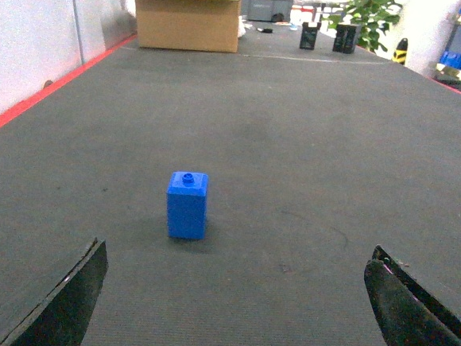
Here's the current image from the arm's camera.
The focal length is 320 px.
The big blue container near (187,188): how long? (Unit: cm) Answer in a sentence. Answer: End to end, the big blue container near (187,188) spans about 8.2 cm.
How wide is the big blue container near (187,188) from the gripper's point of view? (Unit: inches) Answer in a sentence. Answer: The width of the big blue container near (187,188) is 1.8 in.
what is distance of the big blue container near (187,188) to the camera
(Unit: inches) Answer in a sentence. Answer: The camera sees the big blue container near (187,188) at a depth of 14.4 in.
